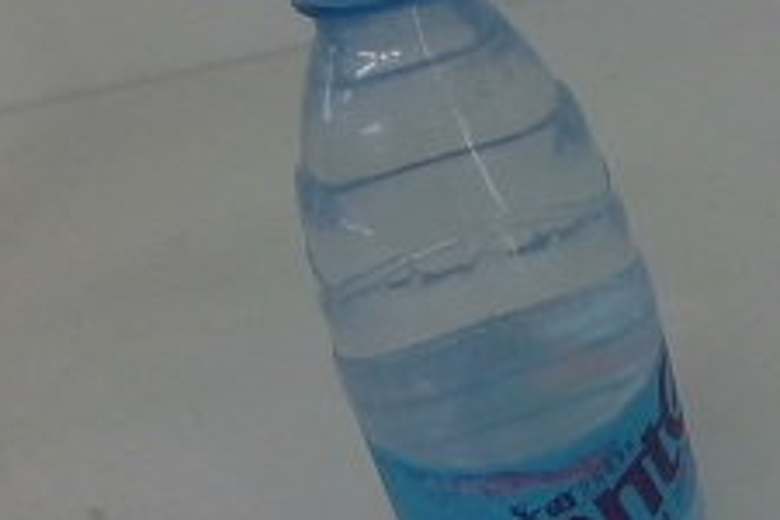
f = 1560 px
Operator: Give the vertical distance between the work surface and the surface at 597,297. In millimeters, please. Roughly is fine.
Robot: Roughly 82 mm
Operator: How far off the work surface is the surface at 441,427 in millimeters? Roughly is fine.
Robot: Roughly 67 mm
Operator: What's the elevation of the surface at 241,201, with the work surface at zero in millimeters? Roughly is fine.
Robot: Roughly 0 mm
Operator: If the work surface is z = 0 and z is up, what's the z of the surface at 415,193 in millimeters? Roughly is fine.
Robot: Roughly 114 mm
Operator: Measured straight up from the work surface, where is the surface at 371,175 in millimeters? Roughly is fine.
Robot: Roughly 118 mm
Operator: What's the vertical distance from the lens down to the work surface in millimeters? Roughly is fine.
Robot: Roughly 240 mm
